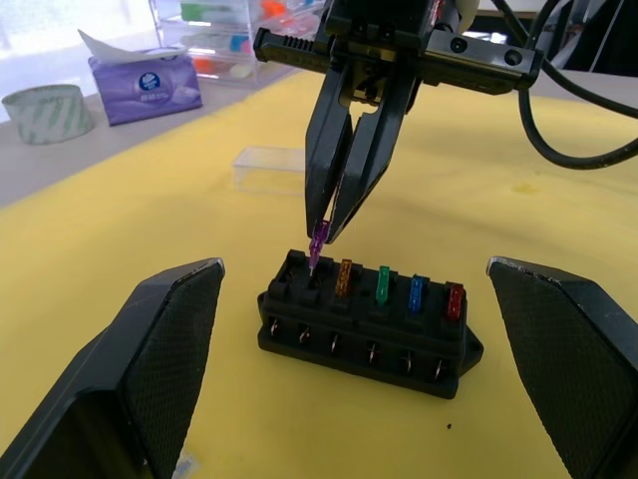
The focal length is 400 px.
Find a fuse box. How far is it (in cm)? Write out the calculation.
Pixel: (364, 324)
Opposite edges: (265, 291), (483, 350)
Size in the image = sqrt((483 - 265)**2 + (350 - 291)**2) = 226 px
True size ~ 10.4 cm
Depth = focal length * true size / size in the image = 400 * 10.4 / 226 = 18.4 cm
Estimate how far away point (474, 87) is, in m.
0.158
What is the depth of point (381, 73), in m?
0.161
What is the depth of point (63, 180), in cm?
34.0
